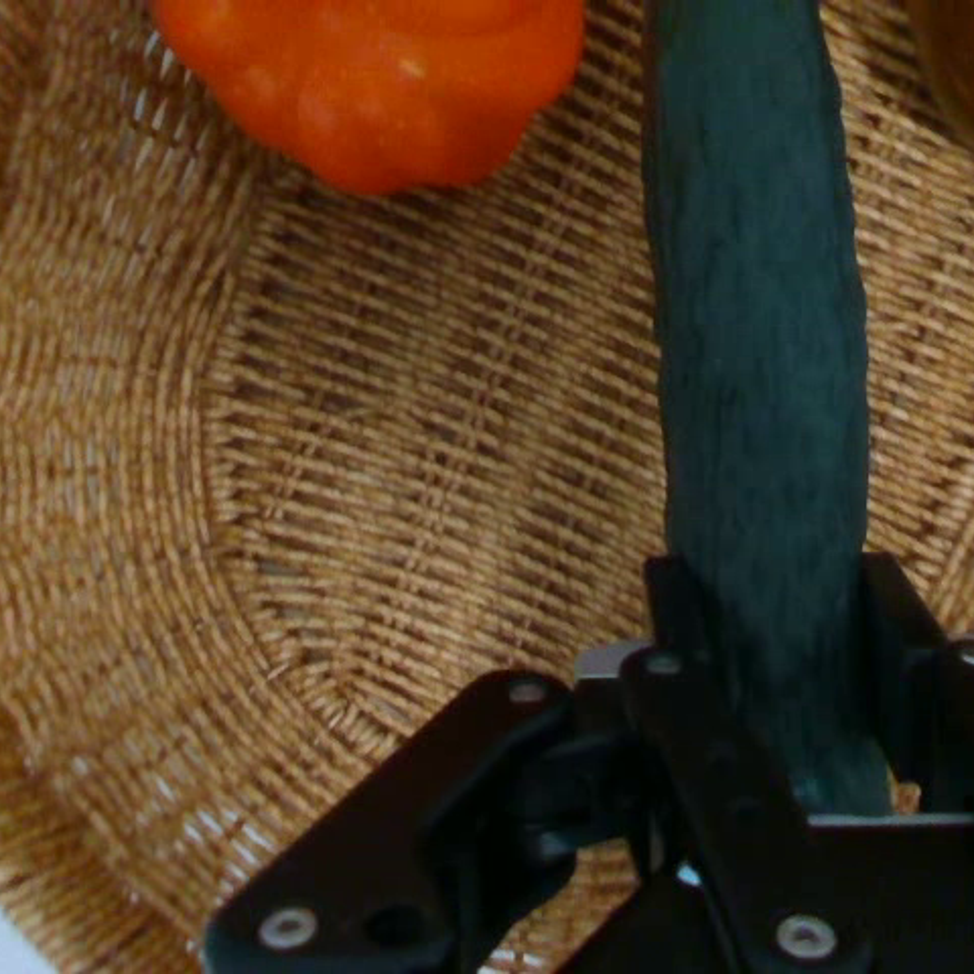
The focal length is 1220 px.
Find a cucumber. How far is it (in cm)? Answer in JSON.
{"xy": [761, 309], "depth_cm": 17.7}
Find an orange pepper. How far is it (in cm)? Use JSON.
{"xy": [392, 96], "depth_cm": 21.8}
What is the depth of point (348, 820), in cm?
11.8
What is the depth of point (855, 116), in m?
0.275
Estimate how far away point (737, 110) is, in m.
0.180
